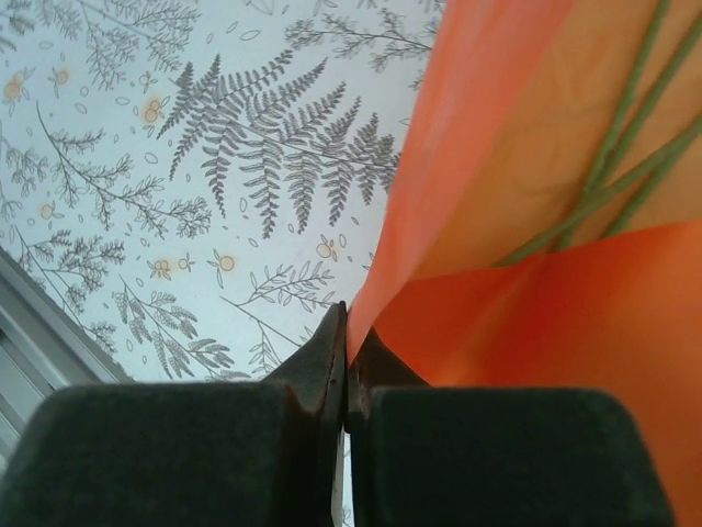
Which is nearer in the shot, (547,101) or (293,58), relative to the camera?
(547,101)

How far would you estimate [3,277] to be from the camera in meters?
0.279

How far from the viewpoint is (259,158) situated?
23.8 cm

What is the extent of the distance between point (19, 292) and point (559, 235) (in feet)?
1.049

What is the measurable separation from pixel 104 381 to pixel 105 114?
0.164m

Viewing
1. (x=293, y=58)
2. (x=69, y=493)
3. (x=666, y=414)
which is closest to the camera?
(x=69, y=493)

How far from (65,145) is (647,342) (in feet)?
1.116

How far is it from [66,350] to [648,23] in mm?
347

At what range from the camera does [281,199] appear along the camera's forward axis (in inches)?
9.14

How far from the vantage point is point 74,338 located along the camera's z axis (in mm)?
260

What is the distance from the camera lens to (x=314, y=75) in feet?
0.767

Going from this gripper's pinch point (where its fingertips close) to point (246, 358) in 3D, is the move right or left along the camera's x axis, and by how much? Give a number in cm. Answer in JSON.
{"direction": "left", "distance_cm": 5.5}

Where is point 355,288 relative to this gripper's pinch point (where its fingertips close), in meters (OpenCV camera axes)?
(0.003, -0.006, 0.068)

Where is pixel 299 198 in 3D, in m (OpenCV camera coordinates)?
(-0.028, -0.034, 0.229)

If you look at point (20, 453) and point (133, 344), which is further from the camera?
point (133, 344)

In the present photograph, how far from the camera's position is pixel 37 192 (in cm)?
27.8

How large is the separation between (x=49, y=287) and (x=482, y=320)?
10.21 inches

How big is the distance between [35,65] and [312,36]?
0.652ft

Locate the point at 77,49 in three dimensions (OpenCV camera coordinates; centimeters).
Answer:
(-18.1, -13.9, 28.0)

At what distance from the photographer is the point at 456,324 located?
0.593 feet

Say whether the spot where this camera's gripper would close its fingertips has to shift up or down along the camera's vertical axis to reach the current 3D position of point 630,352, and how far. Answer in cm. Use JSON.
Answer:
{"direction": "down", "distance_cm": 1.9}

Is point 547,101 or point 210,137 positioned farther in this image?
point 210,137

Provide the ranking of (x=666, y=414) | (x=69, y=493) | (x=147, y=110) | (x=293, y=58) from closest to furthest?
(x=69, y=493) → (x=666, y=414) → (x=293, y=58) → (x=147, y=110)

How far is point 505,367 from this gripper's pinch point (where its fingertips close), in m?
0.081

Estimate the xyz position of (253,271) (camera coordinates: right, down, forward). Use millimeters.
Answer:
(-53, 5, 232)

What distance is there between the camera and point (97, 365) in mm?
254

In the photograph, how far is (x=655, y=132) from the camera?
183mm
